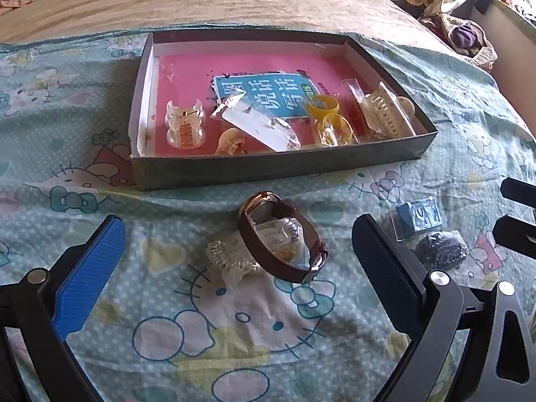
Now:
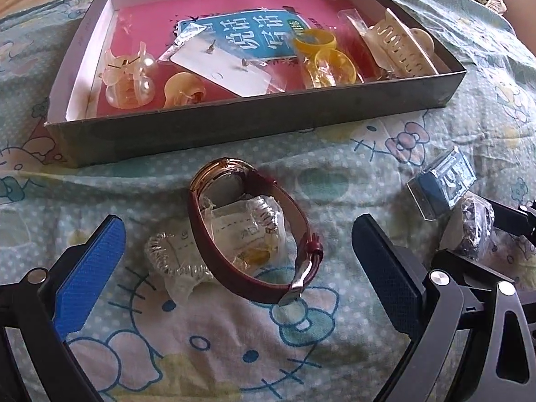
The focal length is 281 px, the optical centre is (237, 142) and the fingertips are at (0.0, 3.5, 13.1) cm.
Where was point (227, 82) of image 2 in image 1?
[262, 138]
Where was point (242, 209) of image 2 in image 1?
[273, 226]
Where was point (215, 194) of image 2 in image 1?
[256, 215]
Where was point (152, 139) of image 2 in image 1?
[209, 176]
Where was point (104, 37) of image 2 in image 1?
[150, 82]
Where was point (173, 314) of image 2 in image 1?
[224, 297]
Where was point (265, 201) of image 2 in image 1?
[290, 220]
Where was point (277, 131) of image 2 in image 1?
[294, 174]
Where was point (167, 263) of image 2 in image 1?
[224, 260]
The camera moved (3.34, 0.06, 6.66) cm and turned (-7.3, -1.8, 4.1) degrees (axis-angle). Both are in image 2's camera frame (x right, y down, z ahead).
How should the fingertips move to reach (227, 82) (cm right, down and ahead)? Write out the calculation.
Match in image 1: (262, 138)
Lens distortion: small
Without the rotation = (262, 138) rotated by (7.3, 1.8, -4.1) degrees = (270, 100)
Parallax in x = 270 − 227 = 43 px
Pixels from centre = 270 − 237 = 33 px
Depth = (focal length × move right − pixels from centre × move ahead) ÷ parallax = (281 × 3.34 − 33 × 6.66) ÷ 43 = (938.54 − 219.78) ÷ 43 = 718.76 ÷ 43 = 16.7 cm
Right of the camera = (x − centre x) × depth ÷ focal length = (227 − 237) × 16.7 ÷ 281 = -0.6 cm
Down from the camera = (y − centre y) × depth ÷ focal length = (82 − 142) × 16.7 ÷ 281 = -3.6 cm
From the fingertips = (right, down, depth) − fingertips = (-0.6, -3.6, 16.7) − (0.0, 3.5, 13.1) = (-0.6, -7.1, 3.6) cm
Between the fingers? no
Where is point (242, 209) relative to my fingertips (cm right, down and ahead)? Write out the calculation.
Match in image 1: (273, 226)
Lens distortion: too large to triangulate
Depth by eye ≈ 12.5 cm
Right of the camera = (x − centre x) × depth ÷ focal length = (242 − 237) × 12.5 ÷ 281 = 0.2 cm
Down from the camera = (y − centre y) × depth ÷ focal length = (209 − 142) × 12.5 ÷ 281 = 3.0 cm
From the fingertips = (right, down, depth) − fingertips = (0.2, 3.0, 12.5) − (0.0, 3.5, 13.1) = (0.2, -0.5, -0.6) cm
Between the fingers? yes
